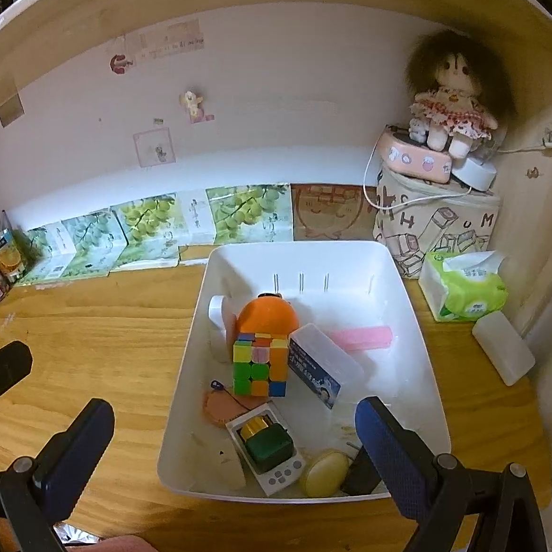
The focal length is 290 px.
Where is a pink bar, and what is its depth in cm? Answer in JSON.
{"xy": [358, 339], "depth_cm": 34.6}
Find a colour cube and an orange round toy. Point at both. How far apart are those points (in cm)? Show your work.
Colour cube: pixel (259, 356), depth ≈ 28.4 cm
Orange round toy: pixel (269, 313), depth ≈ 35.2 cm
Difference in the image plane ≈ 4.7 cm
Depth difference = 35.2 - 28.4 = 6.8 cm
Total distance = √(difference in the image plane² + depth difference²) = √(4.7² + 6.8²) = 8.3 cm
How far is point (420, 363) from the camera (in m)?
0.243
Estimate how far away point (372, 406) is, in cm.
9.7
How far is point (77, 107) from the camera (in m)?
0.383
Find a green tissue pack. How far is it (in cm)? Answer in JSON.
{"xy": [463, 288], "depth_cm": 30.7}
